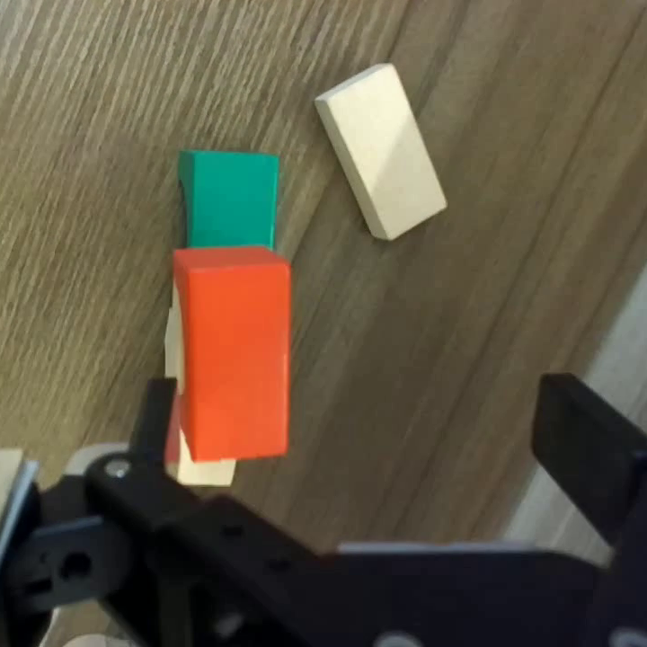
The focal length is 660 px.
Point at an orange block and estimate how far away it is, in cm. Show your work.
Location: (234, 279)
Edge pixels: (184, 354), (288, 352)
Size in the image = sqrt((288 - 184)^2 + (354 - 352)^2) = 104 px
Physical size ≈ 3.1 cm
Depth = focal length * physical size / size in the image = 660 * 3.1 / 104 = 19.7 cm
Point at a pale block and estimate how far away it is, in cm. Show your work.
Location: (366, 109)
Edge pixels: (351, 78), (415, 224)
Size in the image = sqrt((415 - 351)^2 + (224 - 78)^2) = 159 px
Physical size ≈ 6.1 cm
Depth = focal length * physical size / size in the image = 660 * 6.1 / 159 = 25.3 cm
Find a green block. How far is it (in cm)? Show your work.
Location: (230, 181)
Edge pixels: (184, 198), (275, 201)
Size in the image = sqrt((275 - 184)^2 + (201 - 198)^2) = 91 px
Physical size ≈ 3.1 cm
Depth = focal length * physical size / size in the image = 660 * 3.1 / 91 = 22.5 cm
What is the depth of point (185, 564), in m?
0.091
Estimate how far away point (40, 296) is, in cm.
24.3
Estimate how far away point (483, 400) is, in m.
0.307
